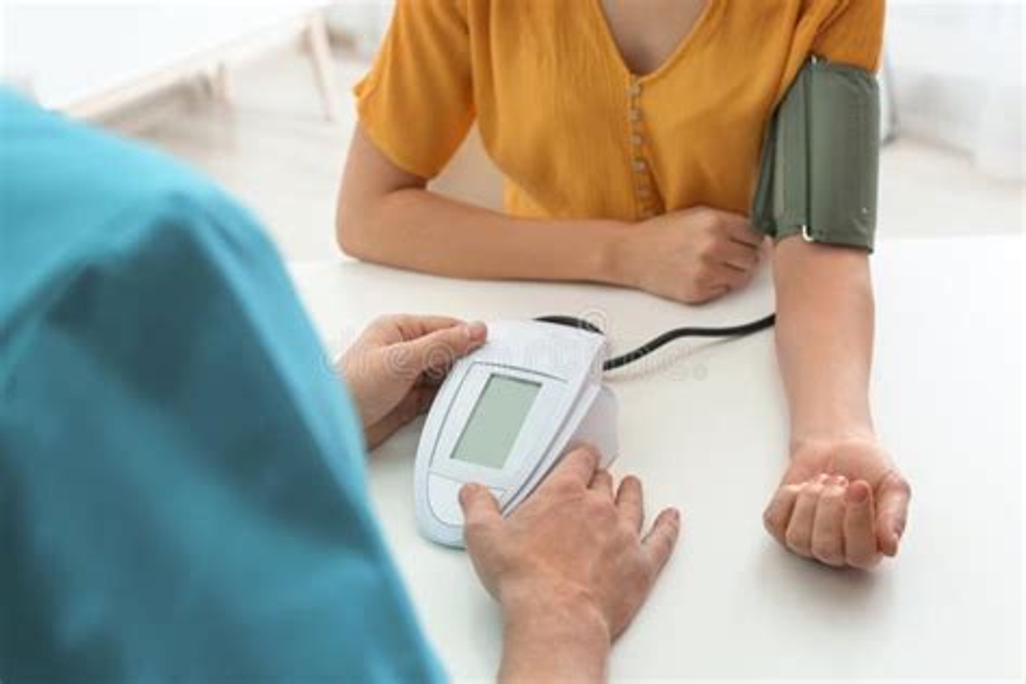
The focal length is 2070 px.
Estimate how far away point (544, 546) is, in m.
1.272
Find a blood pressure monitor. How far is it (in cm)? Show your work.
Pixel: (511, 418)
Edges: (416, 514), (598, 334)
Size in pixels = sqrt((598 - 416)^2 + (514 - 334)^2) = 256 px
Actual size ≈ 16.9 cm
Distance = focal length * actual size / size in pixels = 2070 * 16.9 / 256 = 136.7 cm
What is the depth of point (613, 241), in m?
1.589
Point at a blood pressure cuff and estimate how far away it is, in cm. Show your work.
Pixel: (823, 159)
Edges: (810, 239), (836, 66)
Size in pixels = sqrt((836 - 810)^2 + (239 - 66)^2) = 175 px
Actual size ≈ 12.9 cm
Distance = focal length * actual size / size in pixels = 2070 * 12.9 / 175 = 152.6 cm
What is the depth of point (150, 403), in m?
0.879
